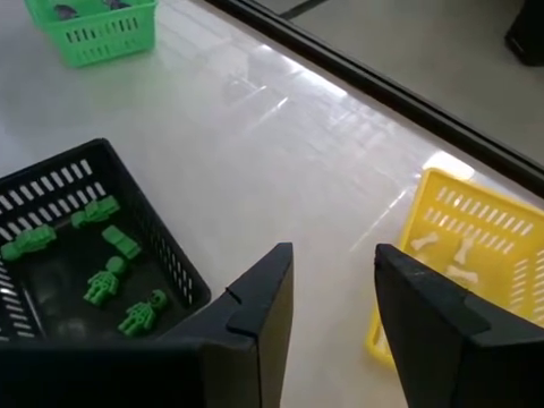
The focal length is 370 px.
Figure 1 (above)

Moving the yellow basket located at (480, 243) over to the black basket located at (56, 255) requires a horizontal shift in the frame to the left.
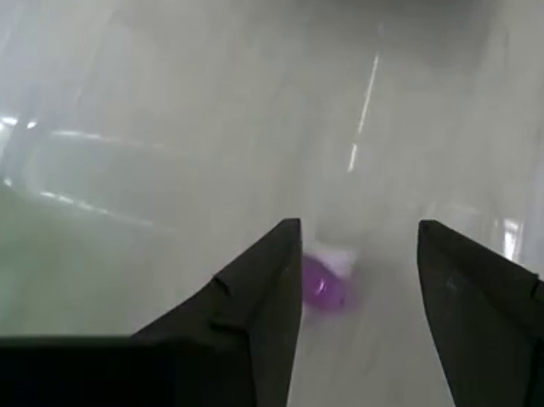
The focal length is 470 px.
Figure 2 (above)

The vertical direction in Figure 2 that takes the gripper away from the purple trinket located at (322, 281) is up.
